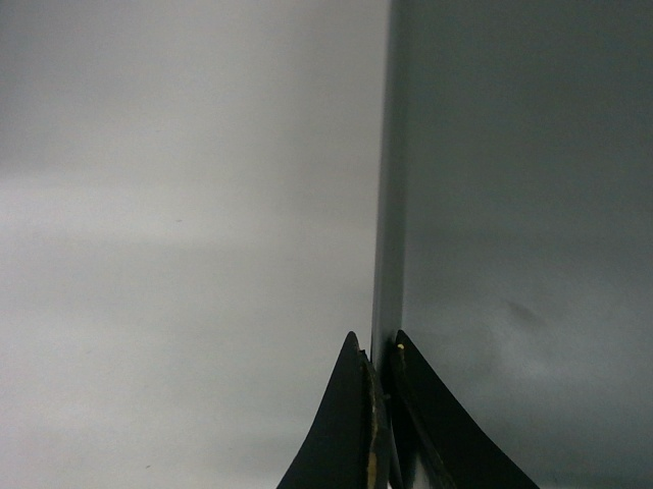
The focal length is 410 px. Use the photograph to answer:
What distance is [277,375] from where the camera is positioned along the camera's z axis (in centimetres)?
18.8

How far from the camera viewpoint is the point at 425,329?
0.360 feet

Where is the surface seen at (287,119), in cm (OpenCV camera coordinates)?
(-2.6, -7.1, 21.7)

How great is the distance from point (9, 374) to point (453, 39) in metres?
0.23

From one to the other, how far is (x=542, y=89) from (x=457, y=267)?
56 mm

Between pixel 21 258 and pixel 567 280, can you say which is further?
pixel 21 258

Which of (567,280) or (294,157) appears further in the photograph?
(294,157)

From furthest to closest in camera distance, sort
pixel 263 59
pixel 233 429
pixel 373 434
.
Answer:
pixel 263 59 → pixel 233 429 → pixel 373 434

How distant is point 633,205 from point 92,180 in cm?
22.9

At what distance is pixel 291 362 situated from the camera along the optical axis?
18.9 centimetres

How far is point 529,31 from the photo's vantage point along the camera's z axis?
0.382 feet

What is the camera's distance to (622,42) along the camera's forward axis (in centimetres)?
11.8

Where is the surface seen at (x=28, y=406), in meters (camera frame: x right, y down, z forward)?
(-0.138, 0.069, 0.183)

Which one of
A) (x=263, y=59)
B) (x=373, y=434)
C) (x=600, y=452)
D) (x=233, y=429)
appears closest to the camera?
(x=373, y=434)

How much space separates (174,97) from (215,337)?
0.433 feet

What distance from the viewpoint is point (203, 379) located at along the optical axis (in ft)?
0.62

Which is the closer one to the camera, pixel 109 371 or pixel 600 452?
pixel 600 452

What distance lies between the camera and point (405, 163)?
4.70 inches

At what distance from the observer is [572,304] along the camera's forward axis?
10.6 cm

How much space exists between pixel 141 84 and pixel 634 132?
22.7cm

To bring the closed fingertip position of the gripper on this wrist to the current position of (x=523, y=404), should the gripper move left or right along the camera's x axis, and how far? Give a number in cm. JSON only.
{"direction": "right", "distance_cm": 3.8}

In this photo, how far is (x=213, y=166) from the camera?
0.21 meters

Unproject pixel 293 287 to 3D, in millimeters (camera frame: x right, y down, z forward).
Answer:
(-21, 16, 197)

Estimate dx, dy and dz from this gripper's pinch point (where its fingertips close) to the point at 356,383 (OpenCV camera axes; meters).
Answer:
(-0.005, 0.002, -0.022)

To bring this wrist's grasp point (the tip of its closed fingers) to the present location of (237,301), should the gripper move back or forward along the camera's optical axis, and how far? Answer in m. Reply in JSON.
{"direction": "forward", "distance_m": 0.096}

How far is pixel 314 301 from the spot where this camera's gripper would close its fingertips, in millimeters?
95

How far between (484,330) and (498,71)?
7.2 cm
